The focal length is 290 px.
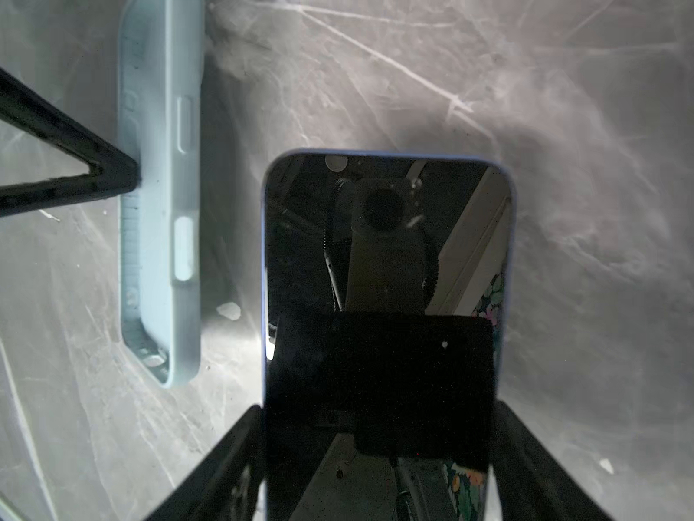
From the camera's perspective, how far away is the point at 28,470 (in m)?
0.20

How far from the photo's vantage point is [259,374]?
0.15m

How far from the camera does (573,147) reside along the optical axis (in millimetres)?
105

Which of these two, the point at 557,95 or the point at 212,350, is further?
the point at 212,350

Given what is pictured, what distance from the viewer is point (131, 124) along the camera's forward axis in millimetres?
158

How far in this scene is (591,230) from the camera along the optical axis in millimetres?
106

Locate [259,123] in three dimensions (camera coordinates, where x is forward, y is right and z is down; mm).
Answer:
(139, -40, -60)

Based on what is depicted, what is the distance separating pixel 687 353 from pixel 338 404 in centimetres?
13.2

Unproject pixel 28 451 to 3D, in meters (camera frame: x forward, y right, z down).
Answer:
(0.200, -0.194, 0.109)

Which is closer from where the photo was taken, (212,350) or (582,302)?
(582,302)

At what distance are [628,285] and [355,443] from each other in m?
0.12

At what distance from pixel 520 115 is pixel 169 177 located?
0.14 meters

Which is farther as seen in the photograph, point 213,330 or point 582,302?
point 213,330

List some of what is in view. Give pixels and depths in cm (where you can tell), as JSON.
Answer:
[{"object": "case", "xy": [164, 203]}, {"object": "dark phone", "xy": [388, 270], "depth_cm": 8.6}]

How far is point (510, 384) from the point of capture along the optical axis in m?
0.12

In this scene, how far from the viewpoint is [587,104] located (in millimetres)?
102

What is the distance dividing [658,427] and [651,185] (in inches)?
3.49

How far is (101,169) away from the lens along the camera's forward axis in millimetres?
143
